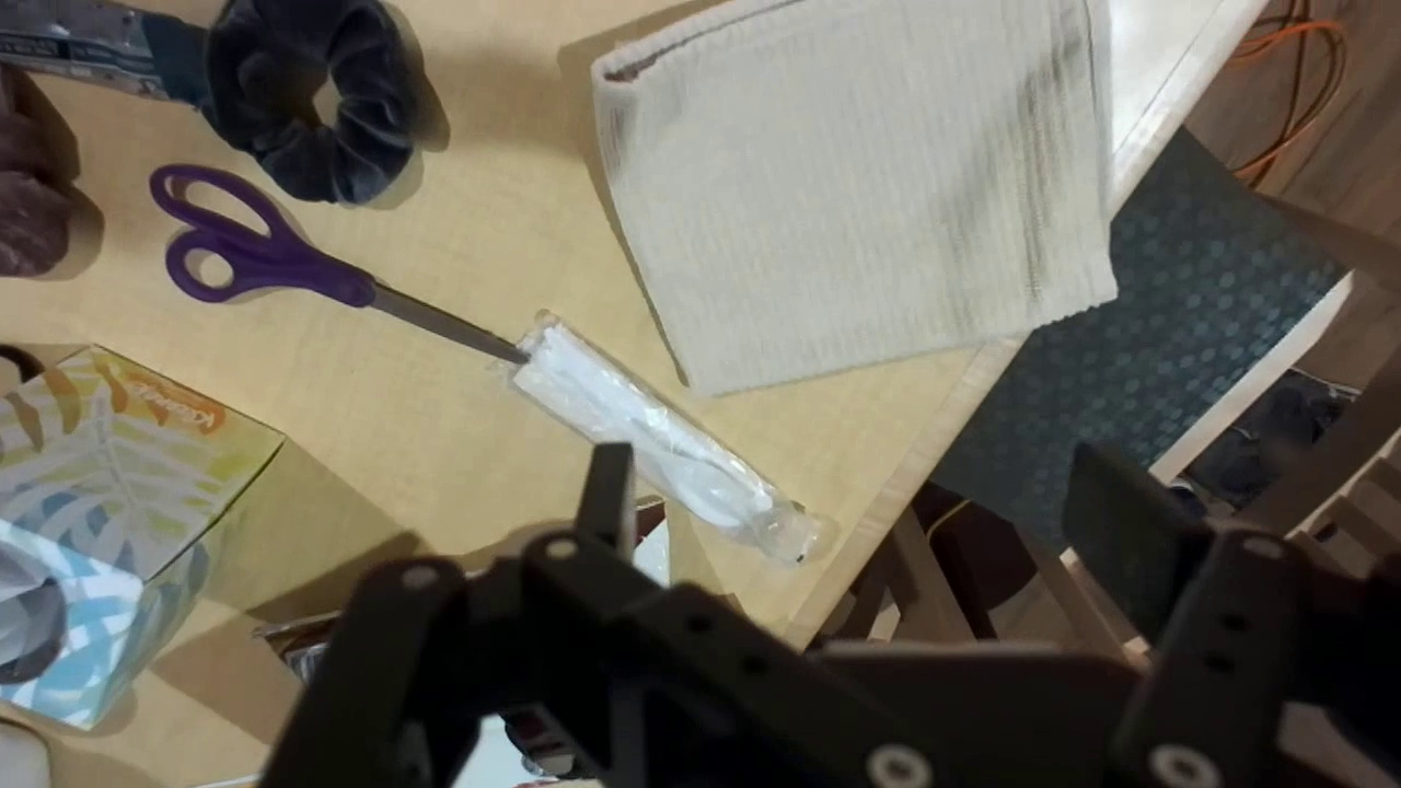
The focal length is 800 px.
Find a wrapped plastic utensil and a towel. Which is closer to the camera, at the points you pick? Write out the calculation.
Wrapped plastic utensil: at (658, 432), depth: about 45.0 cm
Towel: at (864, 197), depth: about 38.9 cm
Depths: 38.9 < 45.0
Closer to the camera: towel
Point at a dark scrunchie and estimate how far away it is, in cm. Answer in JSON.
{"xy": [313, 92], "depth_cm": 38.1}
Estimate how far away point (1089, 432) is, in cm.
77.3
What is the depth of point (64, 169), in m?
0.402
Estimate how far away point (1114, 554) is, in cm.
14.2
